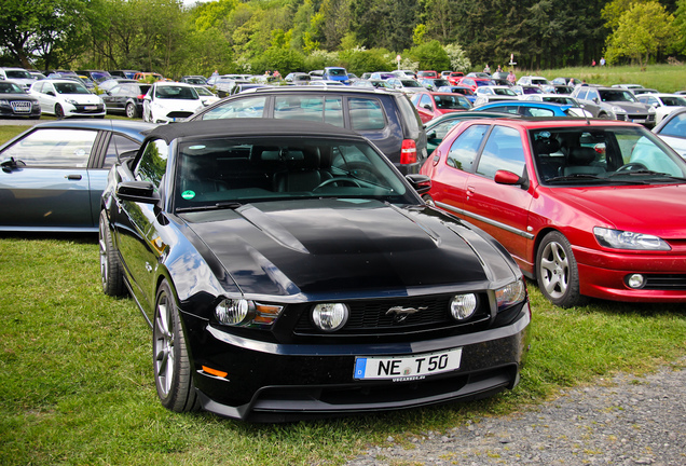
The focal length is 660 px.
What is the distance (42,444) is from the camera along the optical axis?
10.1 feet

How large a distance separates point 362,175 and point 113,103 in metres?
28.8

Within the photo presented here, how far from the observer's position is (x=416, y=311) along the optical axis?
3.11 m

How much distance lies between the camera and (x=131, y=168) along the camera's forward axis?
555cm

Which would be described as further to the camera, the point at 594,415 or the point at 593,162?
the point at 593,162

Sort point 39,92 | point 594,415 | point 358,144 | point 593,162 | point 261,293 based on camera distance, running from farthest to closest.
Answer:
point 39,92
point 593,162
point 358,144
point 594,415
point 261,293

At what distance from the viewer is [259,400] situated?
9.85ft

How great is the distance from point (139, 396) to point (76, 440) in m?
0.54

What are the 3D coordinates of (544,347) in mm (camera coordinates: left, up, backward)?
(-1385, -791, -4516)

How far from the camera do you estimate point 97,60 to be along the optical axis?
212 ft

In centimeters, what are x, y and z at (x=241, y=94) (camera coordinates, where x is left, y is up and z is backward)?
(153, 208, -983)

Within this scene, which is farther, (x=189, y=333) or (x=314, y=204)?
(x=314, y=204)

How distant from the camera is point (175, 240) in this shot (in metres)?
3.58

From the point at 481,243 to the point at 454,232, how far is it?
17 centimetres

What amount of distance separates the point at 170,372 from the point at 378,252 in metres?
1.25

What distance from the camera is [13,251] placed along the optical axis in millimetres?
7082

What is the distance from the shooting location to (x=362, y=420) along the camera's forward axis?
342 cm

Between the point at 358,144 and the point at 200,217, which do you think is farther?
the point at 358,144

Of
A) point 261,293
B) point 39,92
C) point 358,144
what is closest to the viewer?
point 261,293

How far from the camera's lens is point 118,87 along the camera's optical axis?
1222 inches

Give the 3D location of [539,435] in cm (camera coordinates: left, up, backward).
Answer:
(-99, -102, -331)

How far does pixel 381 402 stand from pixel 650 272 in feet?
9.57

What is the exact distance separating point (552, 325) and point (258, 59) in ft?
231
